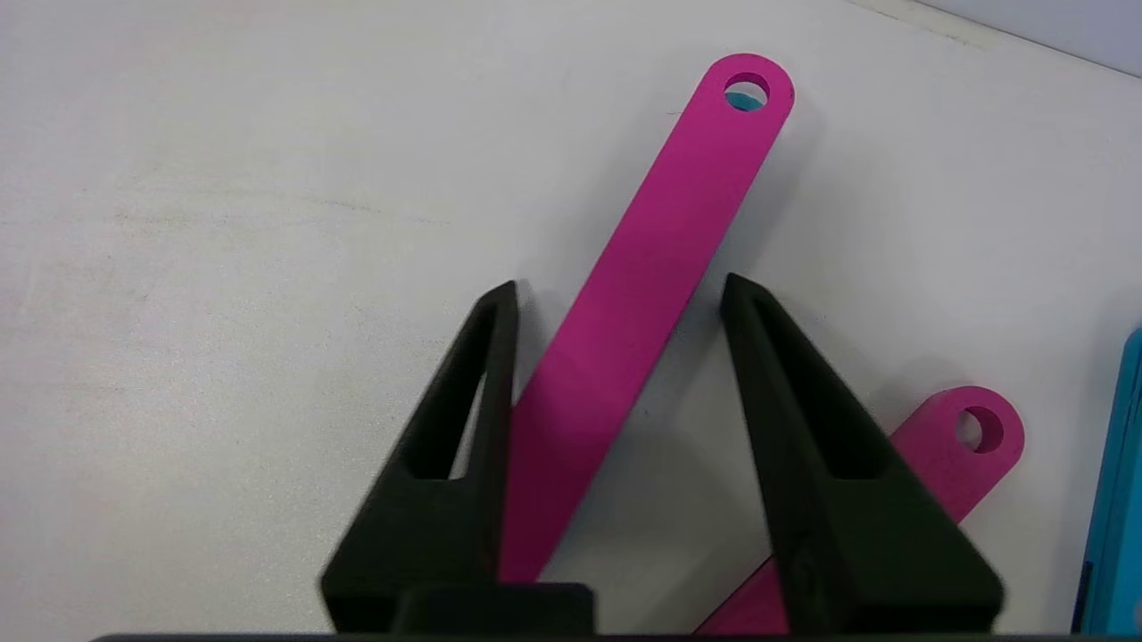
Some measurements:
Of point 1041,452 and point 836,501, point 836,501 is higher.
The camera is 125 millimetres above the table.
